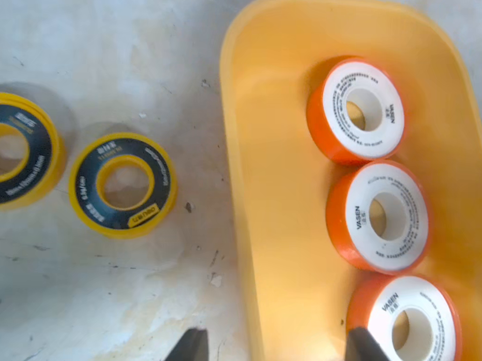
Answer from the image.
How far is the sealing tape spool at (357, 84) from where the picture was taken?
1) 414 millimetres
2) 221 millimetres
2
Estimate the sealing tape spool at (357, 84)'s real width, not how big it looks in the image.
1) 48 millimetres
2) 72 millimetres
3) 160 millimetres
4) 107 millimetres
2
